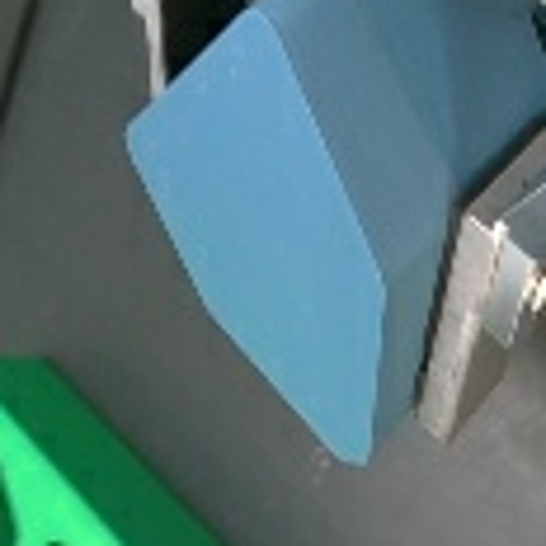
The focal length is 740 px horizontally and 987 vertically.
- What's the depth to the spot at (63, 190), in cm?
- 37 cm
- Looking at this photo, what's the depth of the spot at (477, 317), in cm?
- 12 cm
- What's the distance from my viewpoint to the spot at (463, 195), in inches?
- 5 in
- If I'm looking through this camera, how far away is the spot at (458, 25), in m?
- 0.12 m
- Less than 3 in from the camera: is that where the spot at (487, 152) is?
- no
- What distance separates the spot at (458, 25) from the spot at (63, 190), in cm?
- 28 cm
